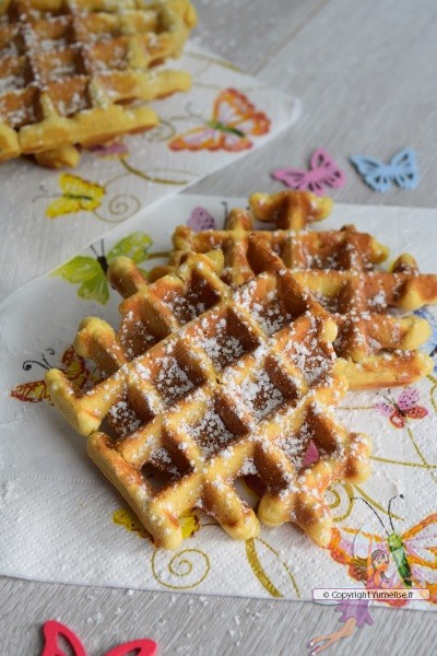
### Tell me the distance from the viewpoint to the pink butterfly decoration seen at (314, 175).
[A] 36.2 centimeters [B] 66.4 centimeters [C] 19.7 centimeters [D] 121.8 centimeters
B

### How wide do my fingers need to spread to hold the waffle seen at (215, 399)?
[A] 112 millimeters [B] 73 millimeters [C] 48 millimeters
A

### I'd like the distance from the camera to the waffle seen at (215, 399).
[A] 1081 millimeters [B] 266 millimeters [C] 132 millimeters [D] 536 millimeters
D

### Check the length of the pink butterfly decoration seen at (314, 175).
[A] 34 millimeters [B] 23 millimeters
A

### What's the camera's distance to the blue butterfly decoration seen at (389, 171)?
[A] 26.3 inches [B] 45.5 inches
A

